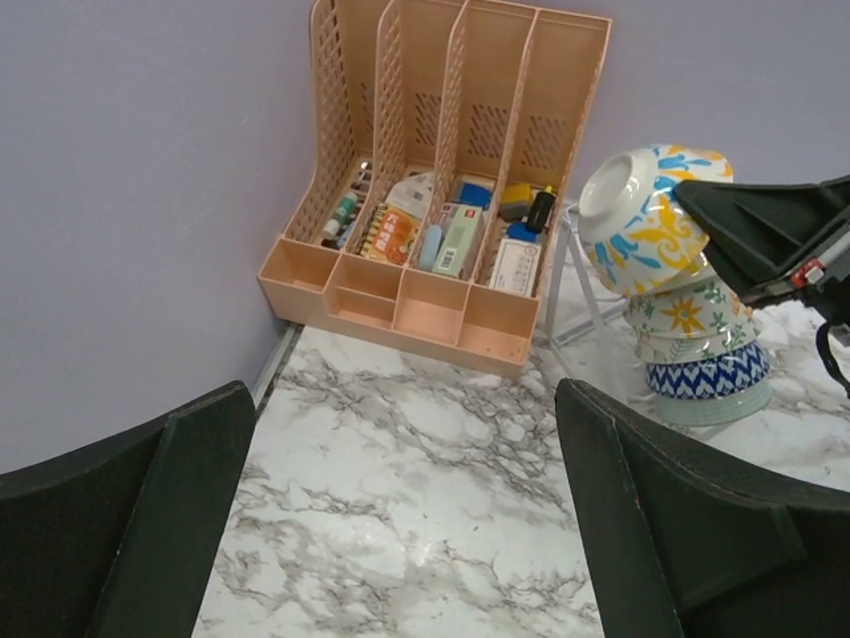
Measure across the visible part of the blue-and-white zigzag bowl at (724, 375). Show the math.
Physical size ≈ 3.6 cm
Edges: (705, 360), (713, 397)
Apparent size = √((713 - 705)² + (397 - 360)²) = 38 px
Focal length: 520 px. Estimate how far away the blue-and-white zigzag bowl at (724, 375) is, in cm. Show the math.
Distance = focal length × physical size / apparent size = 520 × 3.6 / 38 = 49.3 cm
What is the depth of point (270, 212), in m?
0.60
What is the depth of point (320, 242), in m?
0.74
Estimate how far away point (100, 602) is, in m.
0.08
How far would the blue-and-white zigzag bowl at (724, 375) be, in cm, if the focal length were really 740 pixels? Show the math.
Distance = focal length × physical size / apparent size = 740 × 3.6 / 38 = 70.1 cm
